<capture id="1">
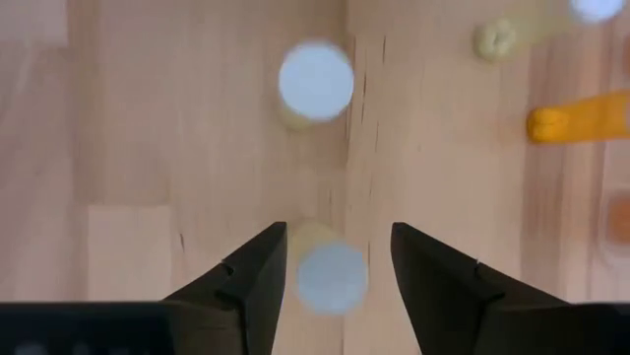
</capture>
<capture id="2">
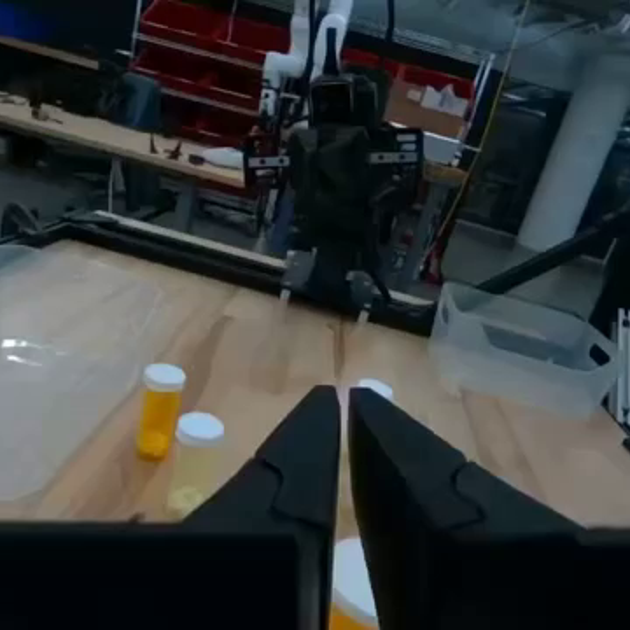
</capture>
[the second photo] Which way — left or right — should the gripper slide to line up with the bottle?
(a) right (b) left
b
